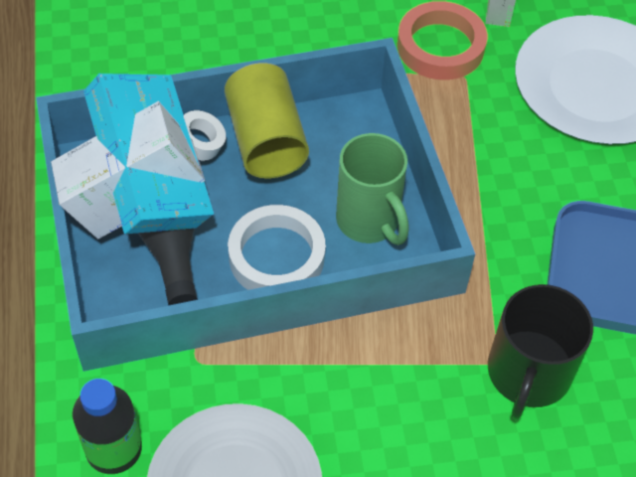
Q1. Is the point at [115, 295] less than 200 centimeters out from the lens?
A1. yep

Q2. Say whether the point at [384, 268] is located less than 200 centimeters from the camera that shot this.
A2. yep

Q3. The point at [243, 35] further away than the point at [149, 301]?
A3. yep

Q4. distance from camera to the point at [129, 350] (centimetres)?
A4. 113.7

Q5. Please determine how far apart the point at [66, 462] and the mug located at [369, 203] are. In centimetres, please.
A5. 39.1

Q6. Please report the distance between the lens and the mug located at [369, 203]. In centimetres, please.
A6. 117.8

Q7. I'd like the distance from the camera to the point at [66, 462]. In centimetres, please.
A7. 109.6

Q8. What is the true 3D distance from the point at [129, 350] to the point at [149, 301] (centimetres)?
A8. 7.2

